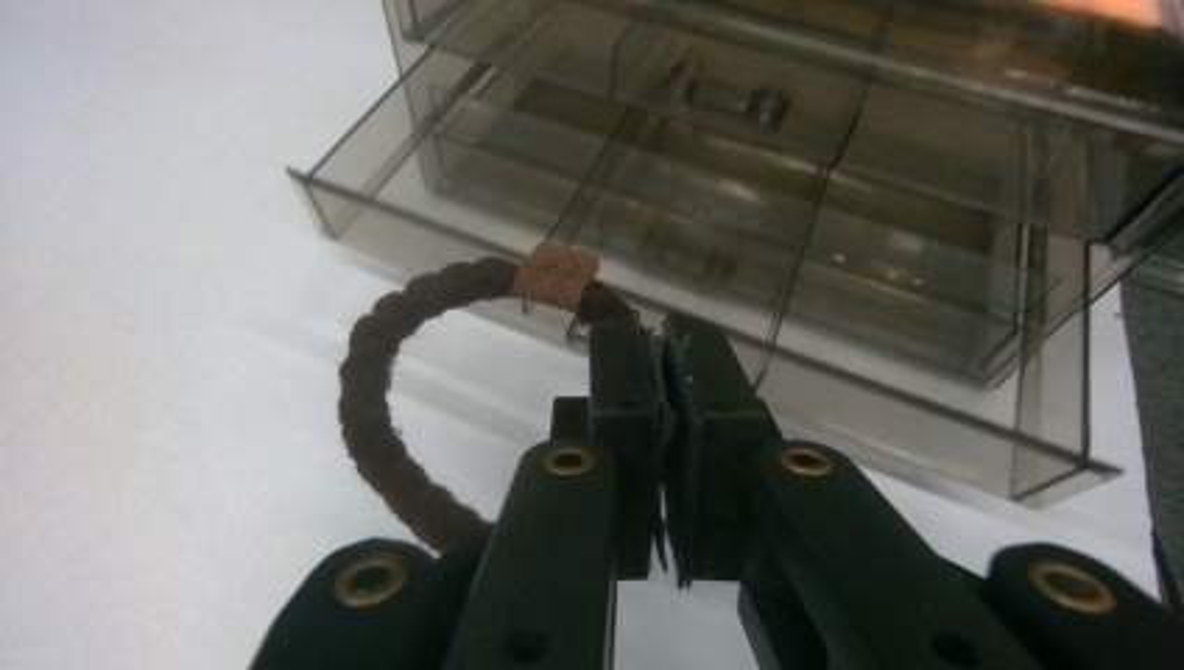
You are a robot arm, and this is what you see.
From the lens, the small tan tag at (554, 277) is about 0.10 m away.
